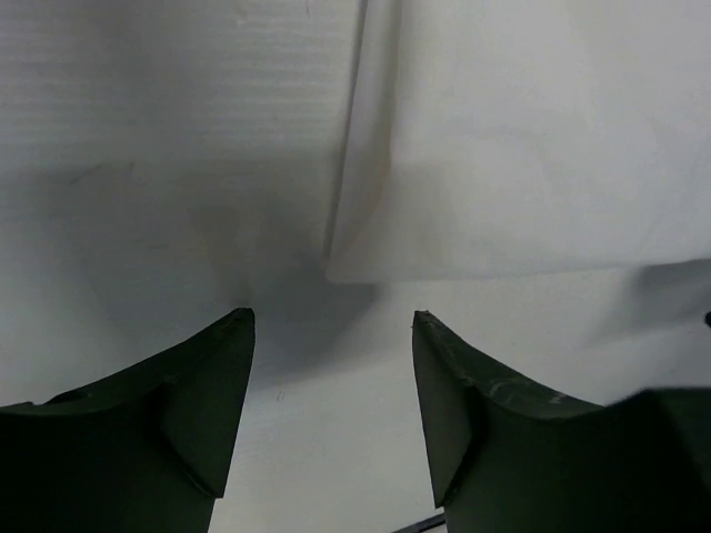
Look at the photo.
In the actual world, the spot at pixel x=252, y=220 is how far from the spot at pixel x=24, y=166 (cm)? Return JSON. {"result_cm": 5.7}
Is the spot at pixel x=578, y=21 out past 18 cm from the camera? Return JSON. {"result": false}
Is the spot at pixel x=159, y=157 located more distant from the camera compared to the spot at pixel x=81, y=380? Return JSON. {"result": false}
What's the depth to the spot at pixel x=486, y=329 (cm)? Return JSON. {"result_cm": 21.2}
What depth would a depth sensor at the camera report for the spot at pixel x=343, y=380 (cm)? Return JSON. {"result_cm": 19.6}
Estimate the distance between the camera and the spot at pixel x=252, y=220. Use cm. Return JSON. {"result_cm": 13.2}
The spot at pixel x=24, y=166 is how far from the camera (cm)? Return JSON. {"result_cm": 10.2}
